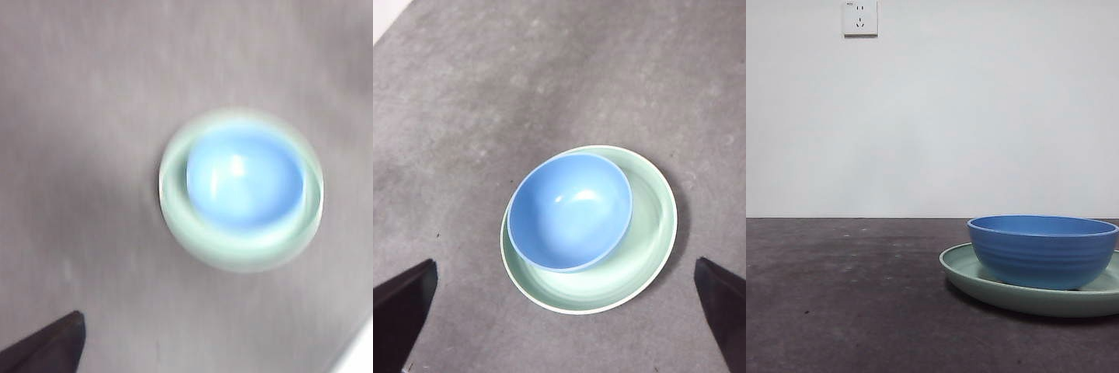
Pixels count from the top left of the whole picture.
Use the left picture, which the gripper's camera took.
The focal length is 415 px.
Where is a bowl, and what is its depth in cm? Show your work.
Pixel: (243, 178)
Edges: (159, 191), (323, 191)
Size in pixels = 323 - 159 = 164 px
Real size ≈ 20.4 cm
Depth = focal length × real size / size in pixels = 415 × 20.4 / 164 = 51.6 cm
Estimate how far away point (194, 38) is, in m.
0.596
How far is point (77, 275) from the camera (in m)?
0.462
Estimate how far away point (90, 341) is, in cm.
44.1
